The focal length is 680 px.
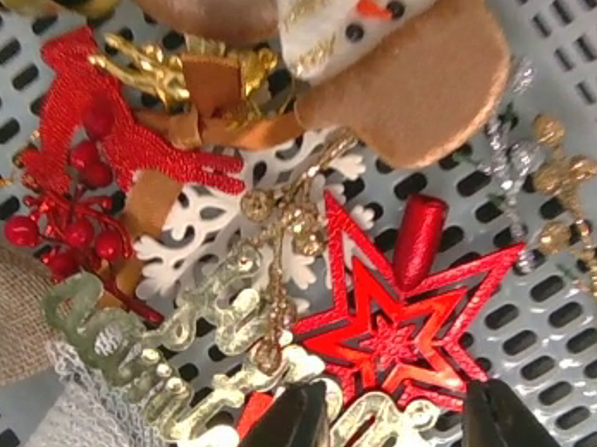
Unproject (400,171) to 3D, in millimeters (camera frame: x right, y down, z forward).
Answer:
(30, -15, 195)

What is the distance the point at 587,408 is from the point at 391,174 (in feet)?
0.302

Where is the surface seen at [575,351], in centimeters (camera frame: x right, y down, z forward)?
(8.2, 3.8, 19.4)

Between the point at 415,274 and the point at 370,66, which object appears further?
the point at 415,274

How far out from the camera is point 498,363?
200 mm

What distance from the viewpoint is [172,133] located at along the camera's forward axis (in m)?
0.197

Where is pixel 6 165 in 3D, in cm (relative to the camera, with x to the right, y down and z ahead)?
(-9.0, -1.8, 22.0)

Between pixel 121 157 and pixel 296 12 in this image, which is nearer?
pixel 296 12

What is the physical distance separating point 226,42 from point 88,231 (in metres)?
0.074

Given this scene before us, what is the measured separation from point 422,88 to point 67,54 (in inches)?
4.23

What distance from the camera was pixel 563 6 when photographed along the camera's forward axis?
0.496 feet

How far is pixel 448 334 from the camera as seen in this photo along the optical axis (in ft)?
0.646

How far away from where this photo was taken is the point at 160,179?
20.6cm

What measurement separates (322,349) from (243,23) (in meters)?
0.098

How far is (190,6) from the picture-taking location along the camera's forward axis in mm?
174

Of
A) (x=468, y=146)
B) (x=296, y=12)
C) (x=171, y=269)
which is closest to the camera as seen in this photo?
(x=296, y=12)

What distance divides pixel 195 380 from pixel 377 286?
0.211 ft

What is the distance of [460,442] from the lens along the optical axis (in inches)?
8.24

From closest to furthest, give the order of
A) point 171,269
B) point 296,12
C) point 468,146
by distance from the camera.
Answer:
1. point 296,12
2. point 468,146
3. point 171,269

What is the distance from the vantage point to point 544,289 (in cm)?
19.3

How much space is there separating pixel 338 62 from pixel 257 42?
0.023 m

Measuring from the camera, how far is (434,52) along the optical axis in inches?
6.43
